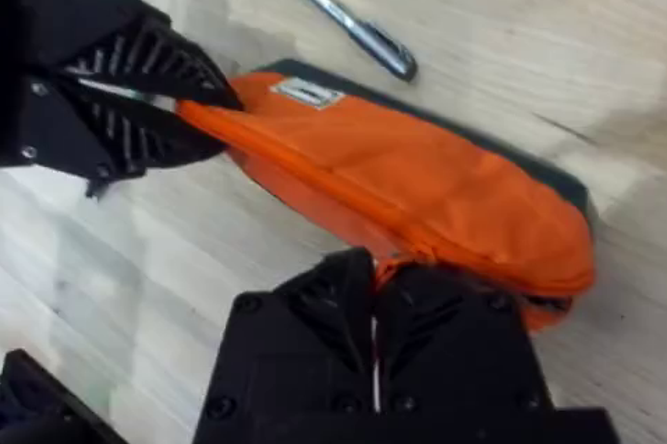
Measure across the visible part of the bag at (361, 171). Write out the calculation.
True size ~ 20.7 cm
Edge pixels: (188, 101), (594, 267)
Size in the image = sqrt((594 - 188)**2 + (267 - 101)**2) = 439 px
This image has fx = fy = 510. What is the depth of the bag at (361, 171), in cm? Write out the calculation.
Distance from the camera = focal length * true size / size in the image = 510 * 20.7 / 439 = 24.0 cm
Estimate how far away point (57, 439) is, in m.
0.426
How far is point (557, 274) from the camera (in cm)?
21.5
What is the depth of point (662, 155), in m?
0.251
